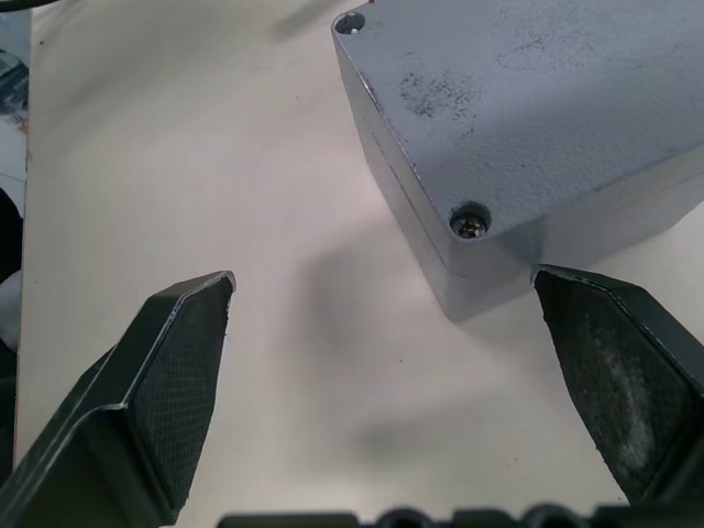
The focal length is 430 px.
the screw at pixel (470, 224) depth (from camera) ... 8.0 centimetres.
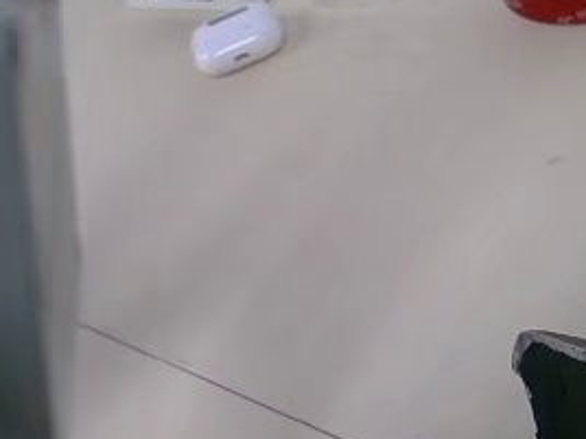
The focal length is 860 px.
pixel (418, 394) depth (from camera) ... 29.5 centimetres.
